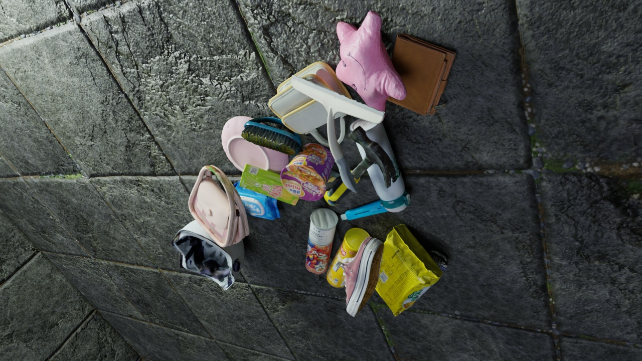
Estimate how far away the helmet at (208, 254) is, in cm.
144.4
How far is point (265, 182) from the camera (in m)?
1.155
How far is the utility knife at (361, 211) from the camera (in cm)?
113.2
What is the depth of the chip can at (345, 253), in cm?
124.6
